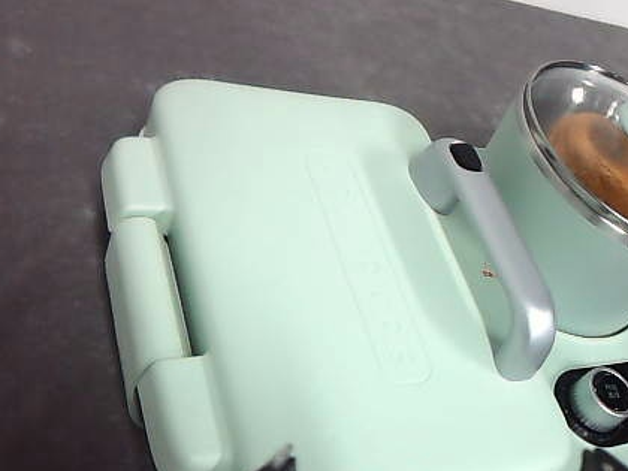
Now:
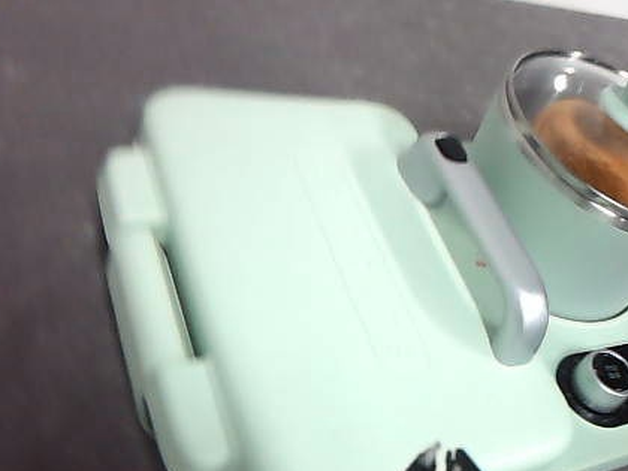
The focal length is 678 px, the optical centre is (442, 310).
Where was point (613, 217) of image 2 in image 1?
[624, 235]
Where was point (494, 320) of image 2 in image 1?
[499, 333]
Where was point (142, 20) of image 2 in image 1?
[154, 0]
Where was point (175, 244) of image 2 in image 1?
[179, 237]
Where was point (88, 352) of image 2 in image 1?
[81, 339]
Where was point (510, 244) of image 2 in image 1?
[519, 258]
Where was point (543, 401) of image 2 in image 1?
[542, 419]
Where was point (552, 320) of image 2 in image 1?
[557, 336]
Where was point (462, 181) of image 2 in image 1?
[476, 190]
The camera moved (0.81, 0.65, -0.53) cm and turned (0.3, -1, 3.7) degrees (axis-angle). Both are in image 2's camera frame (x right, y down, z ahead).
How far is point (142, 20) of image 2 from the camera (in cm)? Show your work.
Match in image 1: (154, 0)
Lens distortion: small
Without the rotation = (154, 0) rotated by (-0.3, 1, -3.7) degrees = (149, 25)
Shift in x = 149 − 142 = 7 px, too small to triangulate
Estimated depth ≈ 54.4 cm
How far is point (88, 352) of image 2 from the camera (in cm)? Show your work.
Match in image 1: (81, 339)
Lens distortion: small
Without the rotation = (81, 339) rotated by (-0.3, 1, -3.7) degrees = (99, 365)
Shift in y = 365 − 352 = 13 px
Pixels from centre = 365 − 310 = 55 px
Depth = (focal length × move down − pixels from centre × move ahead) ÷ shift = (678 × 0.65 − 55 × (-0.53)) ÷ 13 = (440.7 − (-29.15)) ÷ 13 = 469.85 ÷ 13 = 36.1 cm
